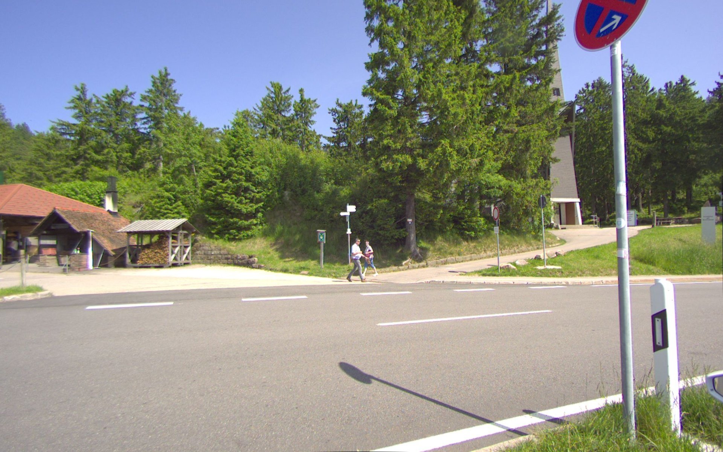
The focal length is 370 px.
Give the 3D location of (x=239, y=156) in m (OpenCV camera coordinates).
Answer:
(-8.78, -4.90, 26.07)

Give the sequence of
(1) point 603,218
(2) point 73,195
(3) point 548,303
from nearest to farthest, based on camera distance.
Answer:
(3) point 548,303 < (2) point 73,195 < (1) point 603,218

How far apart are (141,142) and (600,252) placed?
195ft

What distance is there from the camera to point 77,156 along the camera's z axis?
184 ft

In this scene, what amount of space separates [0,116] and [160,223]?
52.2 m

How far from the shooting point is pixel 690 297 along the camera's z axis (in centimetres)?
949

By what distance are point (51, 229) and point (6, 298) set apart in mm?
19709

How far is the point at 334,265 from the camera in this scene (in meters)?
19.1

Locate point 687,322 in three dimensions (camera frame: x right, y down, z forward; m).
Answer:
(5.80, 1.61, 6.64)

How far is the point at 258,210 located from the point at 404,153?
12.5m

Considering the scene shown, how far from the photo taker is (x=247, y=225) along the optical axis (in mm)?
25787

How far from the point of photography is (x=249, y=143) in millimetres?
26725

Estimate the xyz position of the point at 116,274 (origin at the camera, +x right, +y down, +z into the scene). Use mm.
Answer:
(-11577, 2078, 17354)

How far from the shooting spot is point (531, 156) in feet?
85.4

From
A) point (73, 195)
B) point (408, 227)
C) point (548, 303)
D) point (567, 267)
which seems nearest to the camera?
point (548, 303)

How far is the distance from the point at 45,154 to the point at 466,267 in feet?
252

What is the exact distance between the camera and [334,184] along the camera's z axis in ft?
94.4

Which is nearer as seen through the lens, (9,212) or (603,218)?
(9,212)

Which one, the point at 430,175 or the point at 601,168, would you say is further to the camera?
the point at 601,168

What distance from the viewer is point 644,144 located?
49.0 metres

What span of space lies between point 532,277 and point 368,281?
6140mm

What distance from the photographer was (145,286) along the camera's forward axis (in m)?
11.5

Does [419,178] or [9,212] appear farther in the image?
[9,212]
